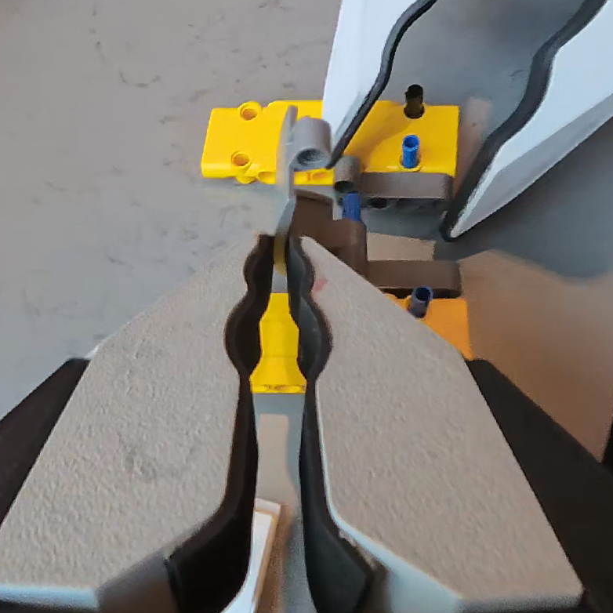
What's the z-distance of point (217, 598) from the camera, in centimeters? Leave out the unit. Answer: 7.4
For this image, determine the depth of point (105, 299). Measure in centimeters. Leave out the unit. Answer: 17.6
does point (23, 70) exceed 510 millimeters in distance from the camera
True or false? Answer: false
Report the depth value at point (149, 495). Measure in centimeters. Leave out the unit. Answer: 7.4
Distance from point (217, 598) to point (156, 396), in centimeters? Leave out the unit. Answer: 2.8
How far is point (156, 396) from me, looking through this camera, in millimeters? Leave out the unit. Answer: 88
